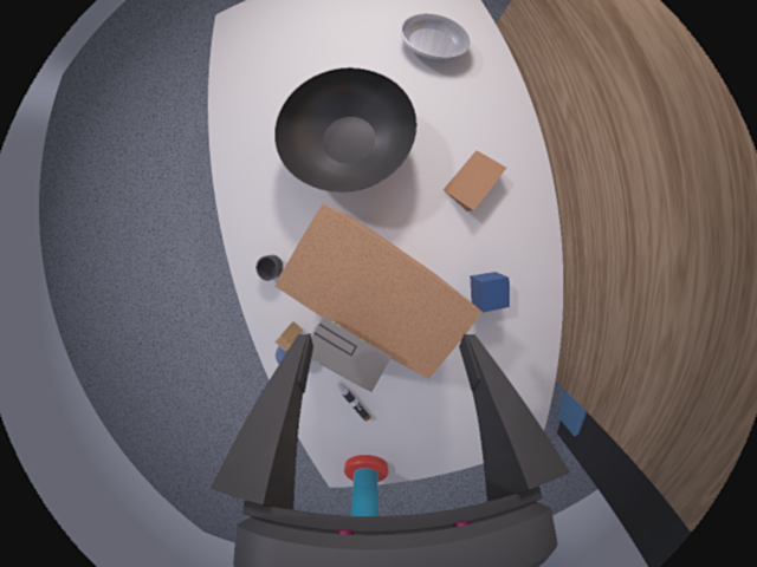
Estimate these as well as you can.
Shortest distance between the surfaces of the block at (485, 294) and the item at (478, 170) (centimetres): 8.7
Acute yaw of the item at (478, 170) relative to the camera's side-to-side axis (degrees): 51
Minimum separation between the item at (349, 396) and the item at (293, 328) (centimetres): 8.9
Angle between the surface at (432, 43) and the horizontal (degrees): 0
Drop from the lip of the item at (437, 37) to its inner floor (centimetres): 2.4
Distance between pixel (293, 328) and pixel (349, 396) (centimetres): 13.6
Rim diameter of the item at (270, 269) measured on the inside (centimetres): 2.9
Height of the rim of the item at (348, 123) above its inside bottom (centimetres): 5.7
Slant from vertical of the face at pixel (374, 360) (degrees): 60
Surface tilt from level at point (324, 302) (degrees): 0
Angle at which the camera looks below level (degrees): 77
